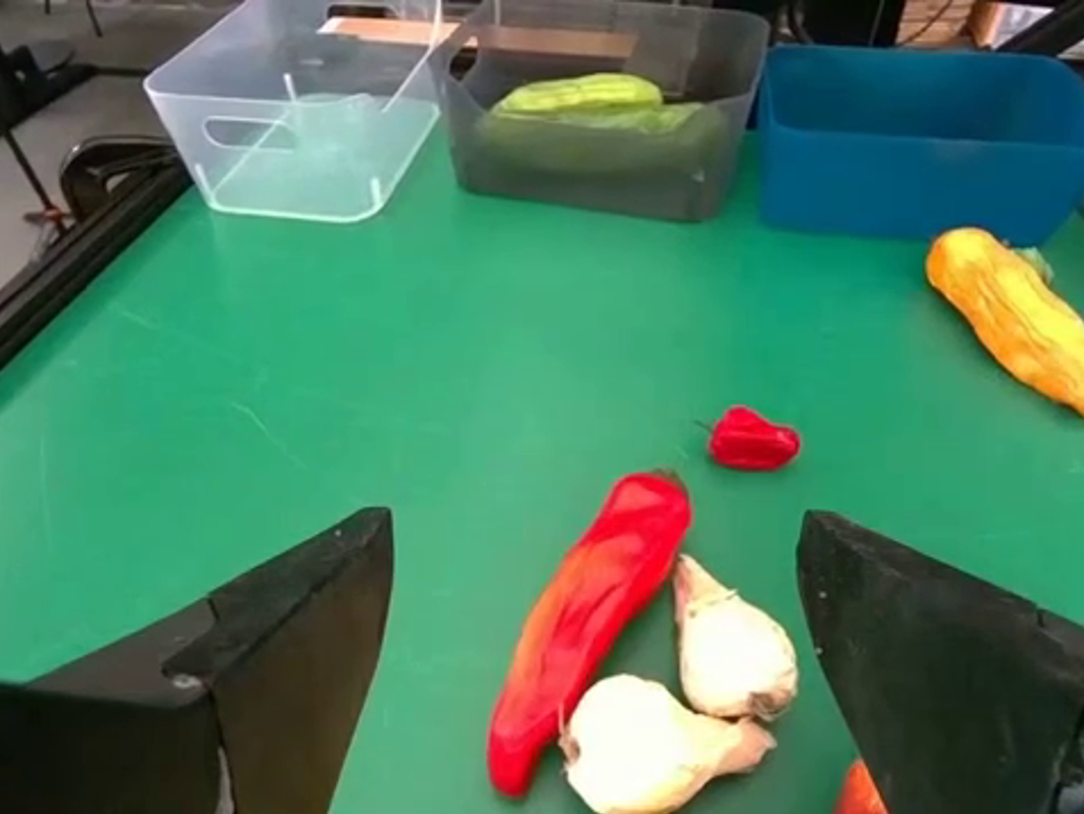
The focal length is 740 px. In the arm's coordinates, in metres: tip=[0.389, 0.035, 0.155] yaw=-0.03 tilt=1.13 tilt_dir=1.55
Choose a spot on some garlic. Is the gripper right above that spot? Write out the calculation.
Garlic: at (737, 651)
Going straight down, the gripper lands: below the image
Gap right in the image ≈ 0.052 m
Gap up in the image ≈ 0.050 m
Image right, in the arm's axes = (cos(yaw), sin(yaw)) = (cos(-0.03), sin(-0.03)) = (1.000, -0.030)
Image up, in the arm's axes = (-sin(yaw), cos(yaw)) = (0.030, 1.000)
Move = gap right × image right + gap up × image up = 0.052 × (1.000, -0.030) + 0.050 × (0.030, 1.000) = (0.053, 0.048) m
Goal = tip + move = (0.389, 0.035) + (0.053, 0.048) = (0.442, 0.083) m
Distance to move = √(0.053² + 0.048²) = 0.072 m
Lined up (within 0.02 m)? 0.072 ≥ 0.02, so no
